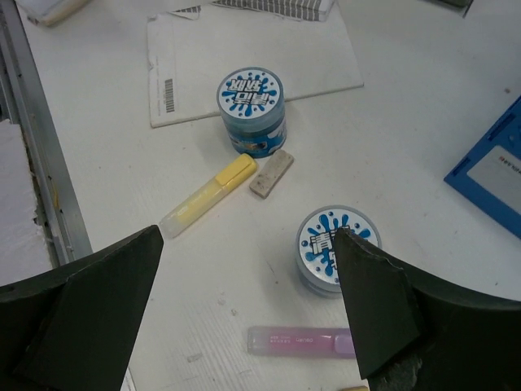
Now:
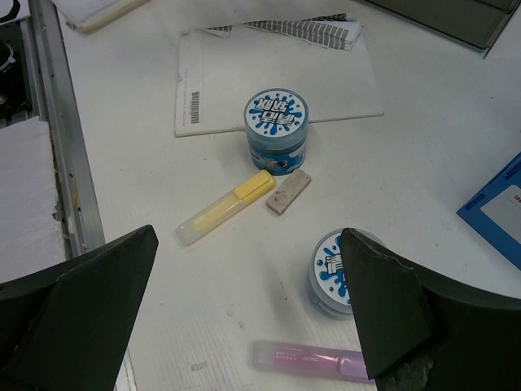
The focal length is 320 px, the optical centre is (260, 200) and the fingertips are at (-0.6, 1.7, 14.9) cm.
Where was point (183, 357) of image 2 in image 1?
[178, 350]
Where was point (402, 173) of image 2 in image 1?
[386, 144]
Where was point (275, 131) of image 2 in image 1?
[250, 112]
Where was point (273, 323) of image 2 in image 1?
[265, 308]
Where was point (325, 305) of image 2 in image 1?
[314, 286]
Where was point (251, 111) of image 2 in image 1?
[224, 93]
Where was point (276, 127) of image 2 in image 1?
[251, 108]
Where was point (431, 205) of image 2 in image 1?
[418, 175]
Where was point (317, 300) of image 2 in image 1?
[306, 282]
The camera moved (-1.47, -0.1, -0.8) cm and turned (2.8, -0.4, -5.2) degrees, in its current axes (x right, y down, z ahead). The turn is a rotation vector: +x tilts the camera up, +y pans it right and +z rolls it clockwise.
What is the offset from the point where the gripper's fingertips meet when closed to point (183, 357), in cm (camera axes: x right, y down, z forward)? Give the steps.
In image 1: (178, 350)
Lens distortion: small
Without the rotation = (178, 350) rotated by (-2.8, 0.4, 5.2) degrees = (164, 361)
Parallax in x = 164 - 183 = -19 px
Pixels from centre = 164 - 260 = -96 px
Depth = (focal length * move right - pixels from centre * move ahead) / parallax = (320 * (-1.47) - (-96) * (-0.8)) / (-19) = (-470.4 - 76.8) / (-19) = -547.2 / (-19) = 28.8 cm
Right of the camera ~ -7.0 cm
Down from the camera ~ 14.3 cm
Offset = (right, down, depth) - fingertips = (-7.0, 14.3, 28.8) - (-0.6, 1.7, 14.9) = (-6.4, 12.6, 13.9) cm
Would the fingertips close on that exact spot? no
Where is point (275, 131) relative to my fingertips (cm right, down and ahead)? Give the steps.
In image 1: (250, 112)
Lens distortion: small
Without the rotation = (250, 112) rotated by (-2.8, 0.4, 5.2) degrees = (260, 128)
Parallax in x = 260 - 275 = -15 px
Pixels from centre = 260 - 260 = 0 px
Depth = (focal length * move right - pixels from centre * move ahead) / parallax = (320 * (-1.47) - 0 * (-0.8)) / (-15) = (-470.4 - 0) / (-15) = -470.4 / (-15) = 31.4 cm
Right of the camera = (x - centre x) * depth / focal length = (275 - 260) * 31.4 / 320 = 1.5 cm
Down from the camera = (y - centre y) * depth / focal length = (131 - 200) * 31.4 / 320 = -6.8 cm
Offset = (right, down, depth) - fingertips = (1.5, -6.8, 31.4) - (-0.6, 1.7, 14.9) = (2.1, -8.5, 16.5) cm
Would the fingertips close on that exact spot? no
